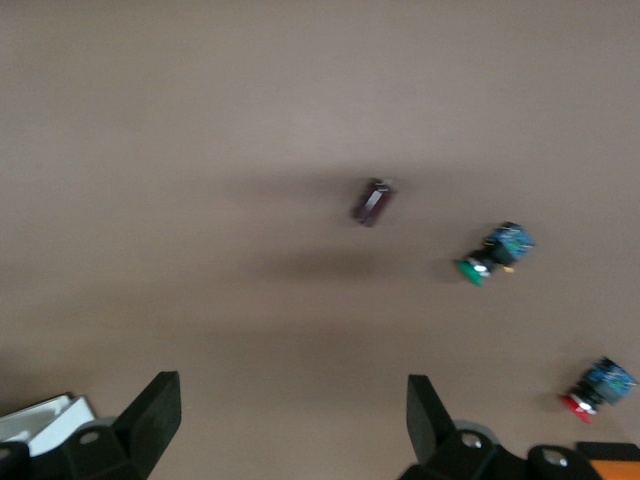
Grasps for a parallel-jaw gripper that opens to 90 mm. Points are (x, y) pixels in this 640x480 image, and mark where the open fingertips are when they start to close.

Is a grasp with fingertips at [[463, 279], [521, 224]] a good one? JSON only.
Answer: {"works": true}

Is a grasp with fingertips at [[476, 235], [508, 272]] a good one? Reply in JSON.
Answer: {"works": true}

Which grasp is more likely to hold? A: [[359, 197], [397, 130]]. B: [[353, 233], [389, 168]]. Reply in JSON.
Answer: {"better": "B", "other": "finger_hits_object"}

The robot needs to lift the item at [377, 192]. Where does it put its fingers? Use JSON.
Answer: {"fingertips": [[353, 189], [392, 215]]}

